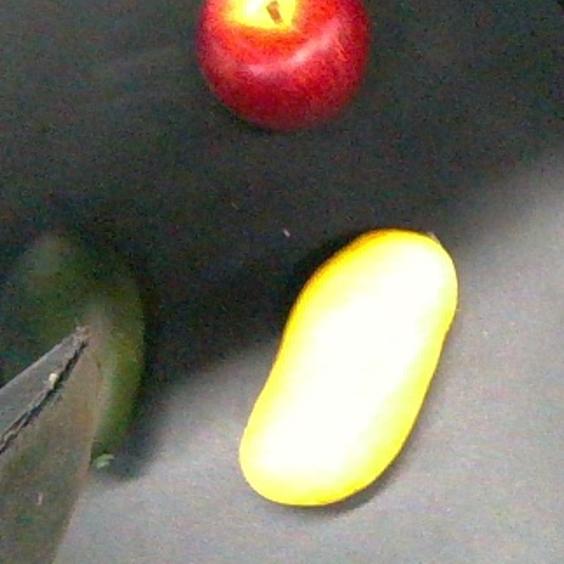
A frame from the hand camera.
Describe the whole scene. A round red fruit that looks like an apple sits at the top of a dark grey surface, with a long, brightly lit yellow object below it, like a mango. On the left, a dark green oval object lies in shadow, partly hidden behind a grey gripper finger. Strong light falls on the lower right, while the rest of the surface is in shade.
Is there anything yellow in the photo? Yes, there is.
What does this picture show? It shows a red apple, a bright yellow mango-like object and a dark green oval object on a grey surface, with part of a gripper at the lower left.
How big is the gap between the gripper tips and the smooth yellow-orange oval mango seen at (355, 364)? Use centimetres. Tell me briefly. 16.6 centimetres, roughly.
